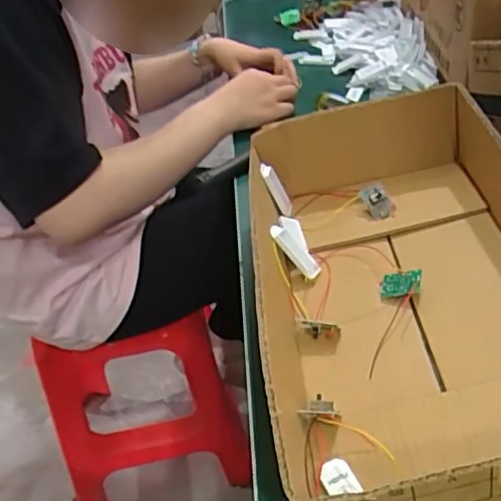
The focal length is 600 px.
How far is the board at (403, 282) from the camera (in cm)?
51.9
